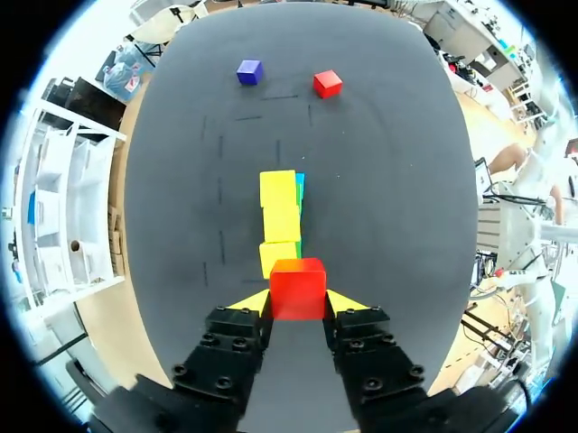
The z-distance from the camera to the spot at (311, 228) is 25 cm.
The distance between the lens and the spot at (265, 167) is 25 cm.
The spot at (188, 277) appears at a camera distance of 25 cm.
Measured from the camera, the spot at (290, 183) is 16 cm away.
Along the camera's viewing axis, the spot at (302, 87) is 24 cm out.
